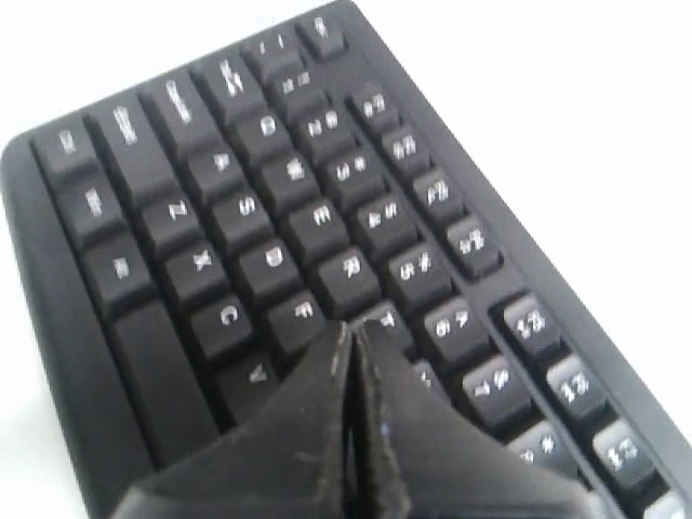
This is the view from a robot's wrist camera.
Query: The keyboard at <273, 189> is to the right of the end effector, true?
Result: no
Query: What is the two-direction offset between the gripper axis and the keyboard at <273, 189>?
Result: left: 0.9 in, up: 1.2 in
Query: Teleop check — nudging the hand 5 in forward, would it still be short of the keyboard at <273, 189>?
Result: no
